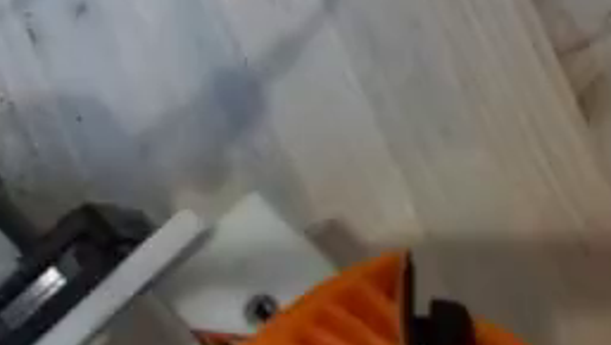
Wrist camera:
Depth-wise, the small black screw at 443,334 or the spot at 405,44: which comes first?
The small black screw at 443,334
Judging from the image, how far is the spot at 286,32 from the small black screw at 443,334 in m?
Approx. 0.269 m
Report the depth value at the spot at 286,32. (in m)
Approx. 0.423 m
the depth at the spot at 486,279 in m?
Approx. 0.402 m
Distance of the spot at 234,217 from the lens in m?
Approx. 0.251 m
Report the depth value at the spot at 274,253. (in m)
Approx. 0.247 m
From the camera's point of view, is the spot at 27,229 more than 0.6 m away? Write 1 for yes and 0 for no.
0
